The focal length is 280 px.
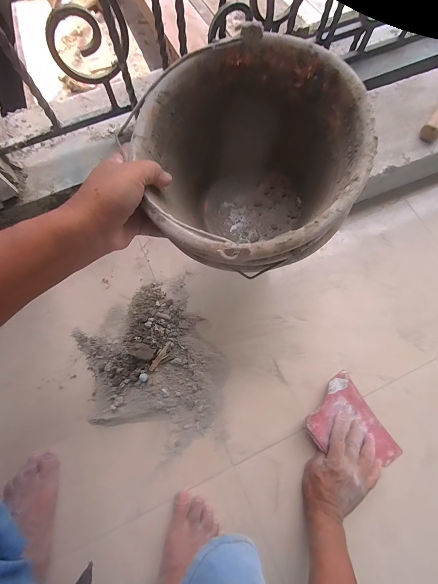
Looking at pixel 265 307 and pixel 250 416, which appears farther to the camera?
pixel 265 307

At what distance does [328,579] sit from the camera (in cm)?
36.8

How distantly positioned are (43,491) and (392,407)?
0.63 metres

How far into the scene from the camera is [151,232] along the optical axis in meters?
0.34

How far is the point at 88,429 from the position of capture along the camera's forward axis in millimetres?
512

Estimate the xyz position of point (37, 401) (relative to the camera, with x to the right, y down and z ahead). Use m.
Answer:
(-0.340, 0.205, 0.522)

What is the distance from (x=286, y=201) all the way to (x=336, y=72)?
16.9cm

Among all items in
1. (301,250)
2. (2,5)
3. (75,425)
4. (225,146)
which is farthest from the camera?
(2,5)

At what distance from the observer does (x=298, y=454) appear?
1.619 ft

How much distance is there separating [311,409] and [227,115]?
0.50 metres

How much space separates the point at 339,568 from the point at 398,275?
0.51 m

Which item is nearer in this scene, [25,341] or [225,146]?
[225,146]

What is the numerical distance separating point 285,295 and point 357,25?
60.1 centimetres

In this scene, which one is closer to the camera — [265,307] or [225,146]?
[225,146]

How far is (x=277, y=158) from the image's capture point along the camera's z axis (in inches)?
16.64

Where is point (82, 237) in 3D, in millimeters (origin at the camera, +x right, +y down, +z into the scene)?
(-124, -50, 255)

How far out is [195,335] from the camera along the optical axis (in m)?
0.56

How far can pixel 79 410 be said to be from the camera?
51.9 centimetres

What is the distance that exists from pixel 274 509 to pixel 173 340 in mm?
339

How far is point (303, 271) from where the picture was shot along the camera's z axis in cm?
60.4

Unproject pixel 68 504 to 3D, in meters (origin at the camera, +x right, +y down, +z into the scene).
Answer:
(-0.260, 0.365, 0.480)

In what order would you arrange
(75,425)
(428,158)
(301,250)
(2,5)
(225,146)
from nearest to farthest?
(301,250) → (225,146) → (75,425) → (428,158) → (2,5)

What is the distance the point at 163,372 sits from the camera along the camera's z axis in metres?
0.54
